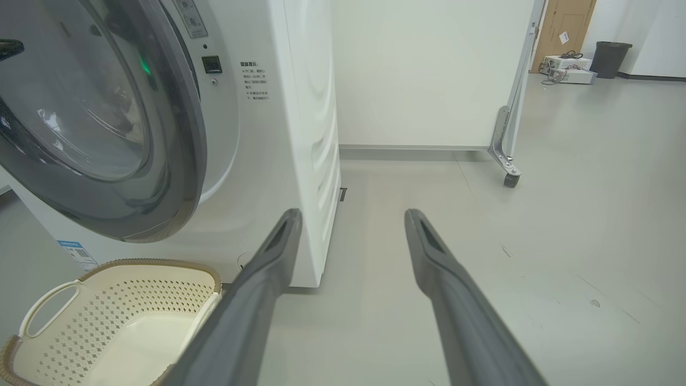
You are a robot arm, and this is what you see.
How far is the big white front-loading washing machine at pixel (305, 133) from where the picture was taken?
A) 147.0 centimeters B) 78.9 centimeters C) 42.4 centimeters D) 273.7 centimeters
C
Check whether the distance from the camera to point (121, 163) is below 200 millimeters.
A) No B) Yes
A
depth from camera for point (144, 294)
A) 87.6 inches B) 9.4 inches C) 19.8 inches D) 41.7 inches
C
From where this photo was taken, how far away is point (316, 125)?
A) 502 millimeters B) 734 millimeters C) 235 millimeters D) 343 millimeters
A
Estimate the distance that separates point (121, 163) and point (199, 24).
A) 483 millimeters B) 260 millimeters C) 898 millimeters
B
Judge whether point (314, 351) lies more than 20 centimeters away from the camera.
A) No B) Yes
B
